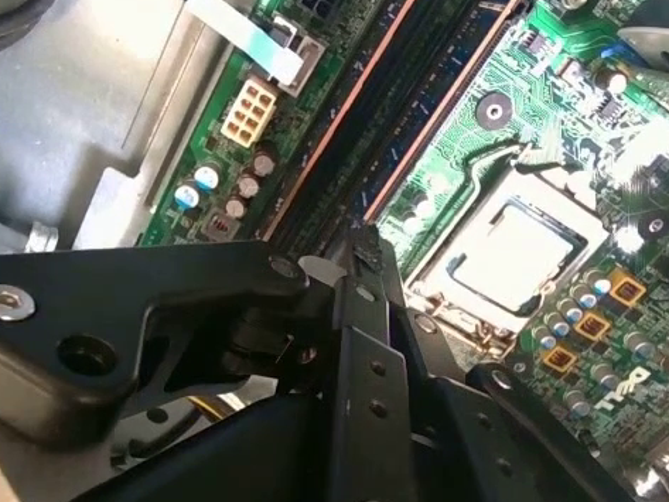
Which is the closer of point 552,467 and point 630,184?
point 552,467

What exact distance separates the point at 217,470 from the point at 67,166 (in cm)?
17.6

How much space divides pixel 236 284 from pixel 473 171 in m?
0.12

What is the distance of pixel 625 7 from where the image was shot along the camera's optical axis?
0.17 m

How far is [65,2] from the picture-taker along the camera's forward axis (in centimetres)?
18.6

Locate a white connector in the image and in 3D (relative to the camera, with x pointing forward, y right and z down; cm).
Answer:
(248, 112), at (17.3, -2.6, -4.2)

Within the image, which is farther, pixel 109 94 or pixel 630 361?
pixel 630 361

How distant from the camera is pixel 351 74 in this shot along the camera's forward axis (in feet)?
0.53

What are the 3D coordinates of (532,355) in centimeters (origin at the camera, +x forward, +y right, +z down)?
(22.3, 8.0, 4.2)

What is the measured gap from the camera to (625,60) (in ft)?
0.54

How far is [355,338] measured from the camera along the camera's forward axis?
0.328 ft

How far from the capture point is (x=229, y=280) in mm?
100

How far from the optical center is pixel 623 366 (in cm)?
22.8

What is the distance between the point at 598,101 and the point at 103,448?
6.94 inches

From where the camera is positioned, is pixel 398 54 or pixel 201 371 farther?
pixel 398 54

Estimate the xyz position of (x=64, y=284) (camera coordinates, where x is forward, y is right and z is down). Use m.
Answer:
(0.078, -0.038, 0.005)

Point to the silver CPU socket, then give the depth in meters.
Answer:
(516, 251), 0.200 meters

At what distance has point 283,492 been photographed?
0.224 ft

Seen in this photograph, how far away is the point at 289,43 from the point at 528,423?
12.1cm
